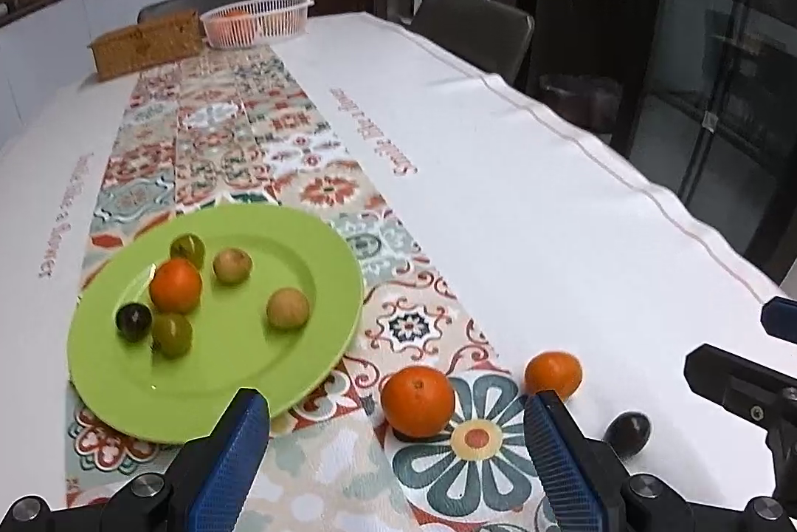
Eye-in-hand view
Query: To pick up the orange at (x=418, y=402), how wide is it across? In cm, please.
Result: 3.9
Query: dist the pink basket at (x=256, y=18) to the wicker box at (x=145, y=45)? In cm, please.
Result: 25.6
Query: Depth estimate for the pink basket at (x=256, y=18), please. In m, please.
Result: 0.826
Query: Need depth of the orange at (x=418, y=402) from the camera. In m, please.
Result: 0.225
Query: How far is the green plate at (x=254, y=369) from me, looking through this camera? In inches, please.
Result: 10.5
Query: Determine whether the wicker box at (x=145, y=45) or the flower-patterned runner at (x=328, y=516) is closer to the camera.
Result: flower-patterned runner
